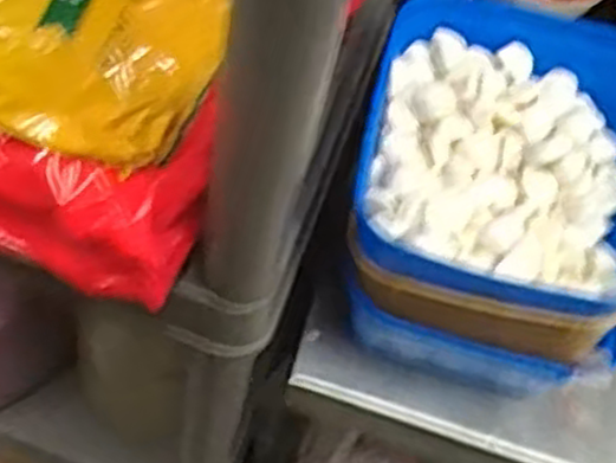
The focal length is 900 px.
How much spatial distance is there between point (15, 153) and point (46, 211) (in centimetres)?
3.3

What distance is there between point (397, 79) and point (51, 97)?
0.809ft

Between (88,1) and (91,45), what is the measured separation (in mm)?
22

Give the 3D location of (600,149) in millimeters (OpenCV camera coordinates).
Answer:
(172, -50, 581)

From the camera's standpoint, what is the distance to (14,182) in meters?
0.43

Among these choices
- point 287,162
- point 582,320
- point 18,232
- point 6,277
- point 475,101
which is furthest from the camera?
point 6,277

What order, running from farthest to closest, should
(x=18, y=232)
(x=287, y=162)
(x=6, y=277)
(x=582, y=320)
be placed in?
(x=6, y=277)
(x=582, y=320)
(x=18, y=232)
(x=287, y=162)

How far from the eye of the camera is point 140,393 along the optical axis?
79.0cm

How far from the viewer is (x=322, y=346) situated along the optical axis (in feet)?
2.05

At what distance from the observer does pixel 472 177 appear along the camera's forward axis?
1.893 ft

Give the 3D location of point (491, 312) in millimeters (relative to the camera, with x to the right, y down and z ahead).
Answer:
(98, 43, 526)

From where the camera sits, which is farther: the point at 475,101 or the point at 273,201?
the point at 475,101

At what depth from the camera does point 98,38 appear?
41.0 cm

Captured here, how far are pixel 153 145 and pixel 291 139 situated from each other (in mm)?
73

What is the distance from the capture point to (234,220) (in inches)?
17.47

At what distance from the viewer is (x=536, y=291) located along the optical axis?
1.642 feet

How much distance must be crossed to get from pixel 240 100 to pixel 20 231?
0.15 metres

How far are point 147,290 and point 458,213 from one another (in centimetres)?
19.0

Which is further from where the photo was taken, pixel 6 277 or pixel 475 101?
pixel 6 277

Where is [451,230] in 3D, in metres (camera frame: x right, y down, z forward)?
(0.078, -0.001, 0.532)

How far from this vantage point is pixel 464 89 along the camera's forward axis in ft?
1.93

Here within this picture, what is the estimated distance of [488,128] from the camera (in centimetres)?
58.5

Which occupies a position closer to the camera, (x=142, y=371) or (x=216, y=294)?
(x=216, y=294)
